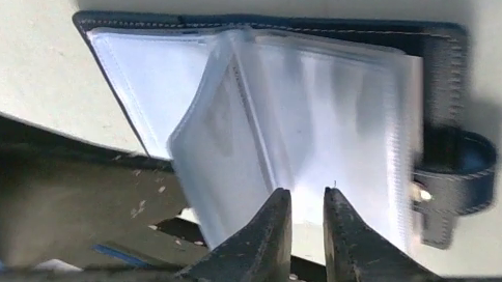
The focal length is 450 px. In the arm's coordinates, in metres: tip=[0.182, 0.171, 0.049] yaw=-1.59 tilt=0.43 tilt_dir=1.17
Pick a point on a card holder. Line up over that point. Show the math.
Card holder: at (455, 166)
Going straight down, the gripper lands at: (335, 146)
Error right in the image ≈ 0.043 m
Error up in the image ≈ 0.006 m (as if seen from straight overhead; perspective puts the point's pixel below the landing spot)
Image right, in the arm's axes = (cos(yaw), sin(yaw)) = (cos(-1.59), sin(-1.59)) = (-0.019, -1.000)
Image up, in the arm's axes = (-sin(yaw), cos(yaw)) = (1.000, -0.019)
Move = error right * image right + error up * image up = 0.043 * (-0.019, -1.000) + 0.006 * (1.000, -0.019) = (0.005, -0.043) m
Target = tip + move = (0.182, 0.171) + (0.005, -0.043) = (0.187, 0.128) m
Length of the move = sqrt(0.005^2 + (-0.043)^2) = 0.043 m
Already lined up (within 0.02 m)? 0.043 >= 0.02, so no
